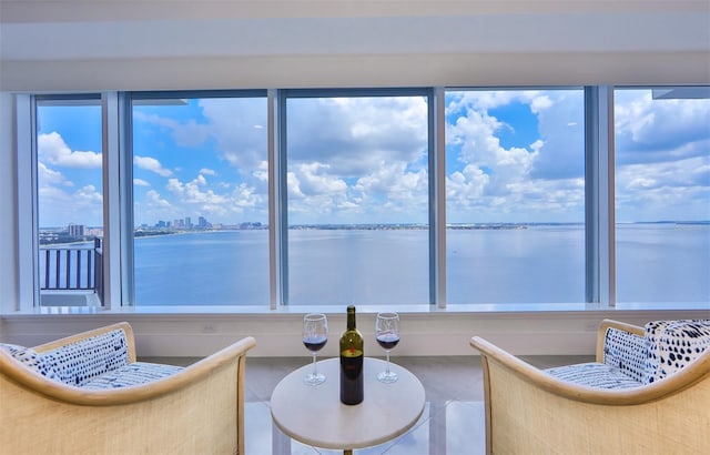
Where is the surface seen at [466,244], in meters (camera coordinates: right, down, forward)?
(1.10, 0.17, 2.80)

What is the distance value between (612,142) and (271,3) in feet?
10.00

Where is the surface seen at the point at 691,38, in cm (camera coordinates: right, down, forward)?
(265, -149, 222)

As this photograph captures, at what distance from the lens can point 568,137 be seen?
8.89 ft

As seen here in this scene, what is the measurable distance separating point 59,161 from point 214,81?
1786 millimetres

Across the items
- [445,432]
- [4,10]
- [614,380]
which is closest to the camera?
[614,380]

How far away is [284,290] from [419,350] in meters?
1.34

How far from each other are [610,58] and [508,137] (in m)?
0.95

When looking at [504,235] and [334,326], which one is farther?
[504,235]

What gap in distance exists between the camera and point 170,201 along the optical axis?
2820 mm

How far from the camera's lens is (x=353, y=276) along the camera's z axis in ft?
9.54

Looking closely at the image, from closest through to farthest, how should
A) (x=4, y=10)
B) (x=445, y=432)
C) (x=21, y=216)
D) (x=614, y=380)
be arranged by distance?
(x=614, y=380)
(x=445, y=432)
(x=4, y=10)
(x=21, y=216)

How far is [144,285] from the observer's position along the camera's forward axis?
2768mm

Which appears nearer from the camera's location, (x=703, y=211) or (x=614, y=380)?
(x=614, y=380)

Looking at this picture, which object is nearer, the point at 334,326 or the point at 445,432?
the point at 445,432

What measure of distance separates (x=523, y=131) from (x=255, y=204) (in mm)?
2698

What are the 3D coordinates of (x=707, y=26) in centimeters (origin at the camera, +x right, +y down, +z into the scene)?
(263, -150, 211)

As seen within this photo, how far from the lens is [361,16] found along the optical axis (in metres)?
1.99

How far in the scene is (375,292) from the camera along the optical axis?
2.77 metres

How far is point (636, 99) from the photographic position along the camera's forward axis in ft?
8.67

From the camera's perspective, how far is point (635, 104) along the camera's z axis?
265cm

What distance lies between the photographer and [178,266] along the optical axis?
2918 millimetres

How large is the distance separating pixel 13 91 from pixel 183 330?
254 centimetres
